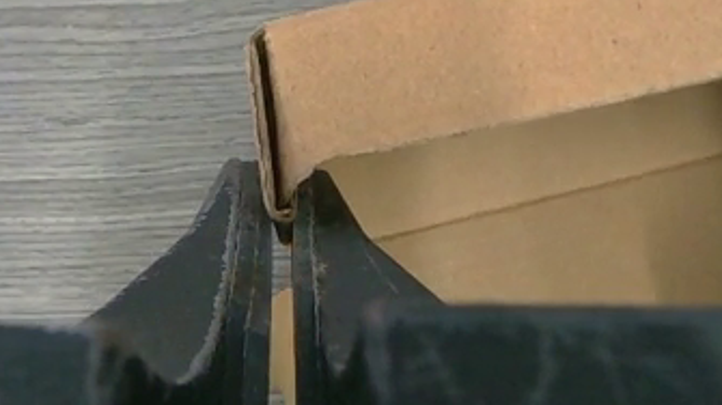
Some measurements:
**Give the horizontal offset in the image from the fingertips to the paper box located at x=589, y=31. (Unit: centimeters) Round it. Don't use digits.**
right four centimetres

